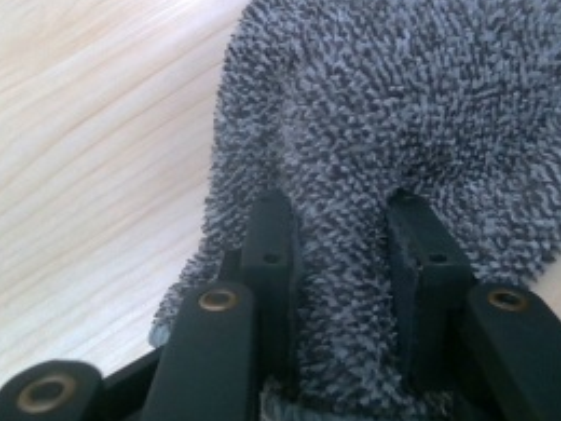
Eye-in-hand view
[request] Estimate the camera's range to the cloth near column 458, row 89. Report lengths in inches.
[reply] 4 inches.
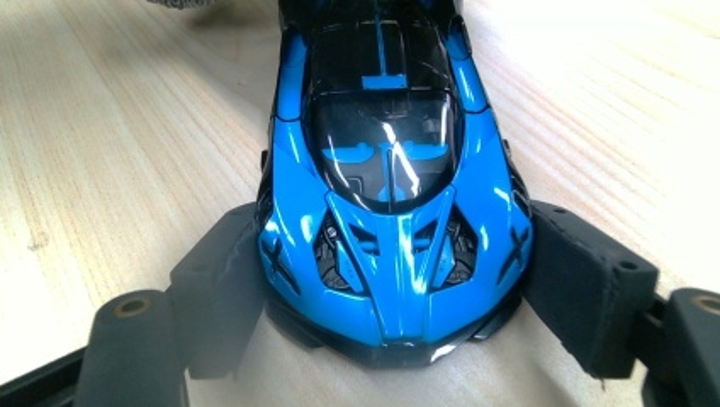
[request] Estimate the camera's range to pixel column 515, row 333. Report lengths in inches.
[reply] 4 inches.
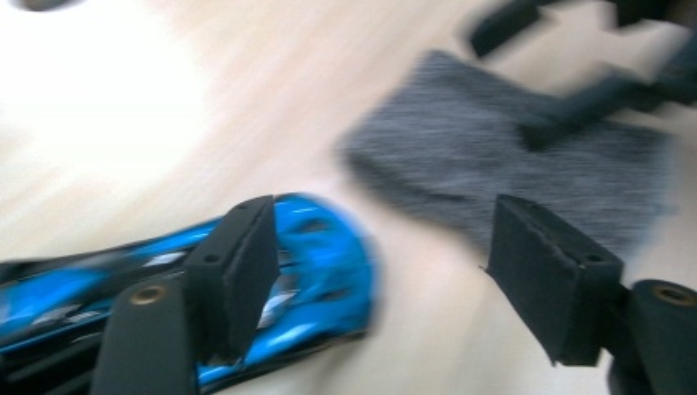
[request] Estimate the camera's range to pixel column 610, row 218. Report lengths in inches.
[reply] 7 inches.
